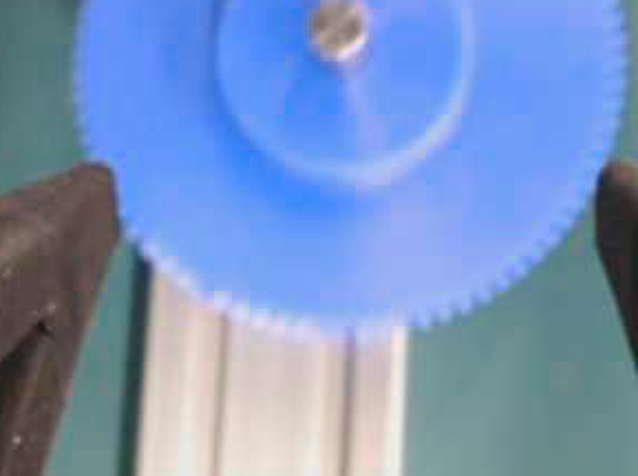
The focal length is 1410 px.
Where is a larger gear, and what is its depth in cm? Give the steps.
Pixel: (349, 82)
Edge pixels: (78, 99), (623, 44)
Apparent size = √((623 - 78)² + (99 - 44)²) = 548 px
Actual size ≈ 12.2 cm
Distance from the camera = focal length × actual size / apparent size = 1410 × 12.2 / 548 = 31.4 cm
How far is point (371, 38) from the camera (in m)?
0.303
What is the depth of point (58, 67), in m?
0.373
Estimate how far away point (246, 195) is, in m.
0.310
